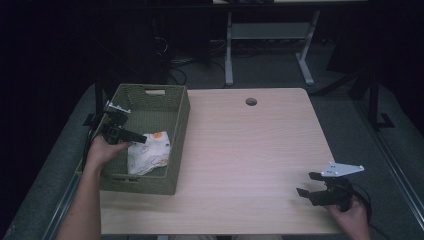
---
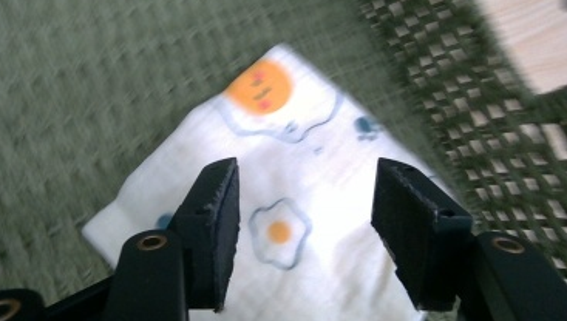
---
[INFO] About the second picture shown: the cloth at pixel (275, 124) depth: 17.7 centimetres
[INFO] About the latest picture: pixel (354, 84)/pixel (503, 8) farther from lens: pixel (503, 8)
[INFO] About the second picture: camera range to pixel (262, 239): 16.0 centimetres
